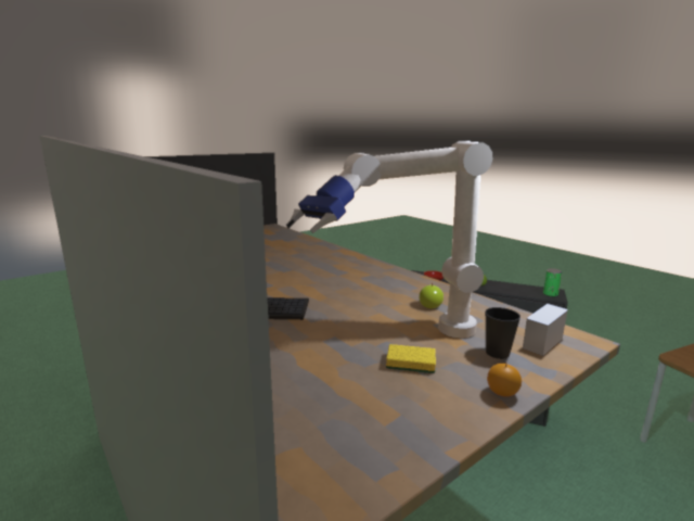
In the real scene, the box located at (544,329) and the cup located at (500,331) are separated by 116 mm, point to point.
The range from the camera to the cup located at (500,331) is 974 mm.
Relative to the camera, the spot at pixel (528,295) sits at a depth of 2041 mm.
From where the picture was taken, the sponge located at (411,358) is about 950 mm away.
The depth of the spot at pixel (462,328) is 1085 mm.
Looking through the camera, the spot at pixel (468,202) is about 1008 mm away.
